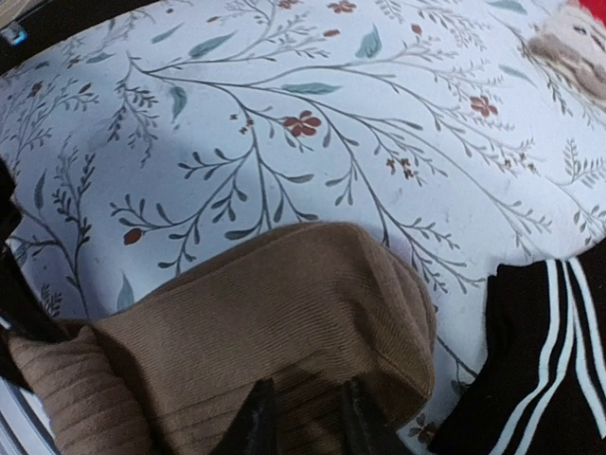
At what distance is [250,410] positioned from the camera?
7.2cm

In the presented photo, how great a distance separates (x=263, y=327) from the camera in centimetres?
10.0

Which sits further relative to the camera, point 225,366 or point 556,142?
point 556,142

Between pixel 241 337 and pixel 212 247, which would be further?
pixel 212 247

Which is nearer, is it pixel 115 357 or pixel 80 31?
pixel 115 357

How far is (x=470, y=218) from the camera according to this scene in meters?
0.116

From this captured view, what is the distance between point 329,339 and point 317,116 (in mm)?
95

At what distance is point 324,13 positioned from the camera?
0.165 meters

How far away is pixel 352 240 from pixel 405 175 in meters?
0.044

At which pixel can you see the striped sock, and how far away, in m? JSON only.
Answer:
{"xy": [530, 379], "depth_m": 0.083}

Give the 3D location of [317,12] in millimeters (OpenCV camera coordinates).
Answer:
(8, -128, 166)

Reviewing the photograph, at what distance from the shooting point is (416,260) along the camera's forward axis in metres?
0.113

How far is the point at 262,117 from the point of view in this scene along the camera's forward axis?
143 mm

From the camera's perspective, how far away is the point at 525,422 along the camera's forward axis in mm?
79

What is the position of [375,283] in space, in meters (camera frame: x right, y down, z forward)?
(0.021, 0.017, 0.092)

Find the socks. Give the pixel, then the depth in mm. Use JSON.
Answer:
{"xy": [284, 313], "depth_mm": 100}

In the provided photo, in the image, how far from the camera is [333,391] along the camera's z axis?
92mm

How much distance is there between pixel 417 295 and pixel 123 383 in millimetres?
105

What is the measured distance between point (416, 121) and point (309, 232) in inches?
2.86
